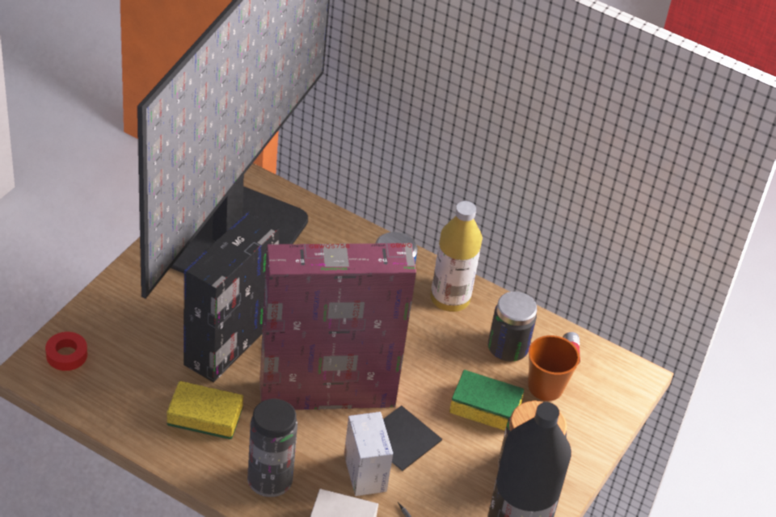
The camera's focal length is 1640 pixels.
What's the depth to point [323, 282]? No need to be exact.
=> I'd estimate 2.2 m.
Find out if the tile at [408, 437] is farther than 5 m from the camera
Answer yes or no.
=> no
The sponge at [485, 399] closer than 1 m to the lens? Answer yes or no.
=> no
Measure how far the monitor at [222, 129] and point [767, 102] are from each other. No need to be exact.
=> approx 0.8 m
